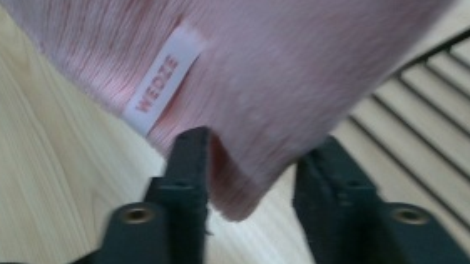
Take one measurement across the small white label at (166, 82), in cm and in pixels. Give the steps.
Physical size ≈ 1.3 cm
Edge pixels: (148, 71), (177, 89)
Size in pixels = √((177 − 148)² + (89 − 71)²) = 34 px
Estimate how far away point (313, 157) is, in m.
0.091
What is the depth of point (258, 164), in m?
0.102
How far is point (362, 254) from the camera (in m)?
0.074
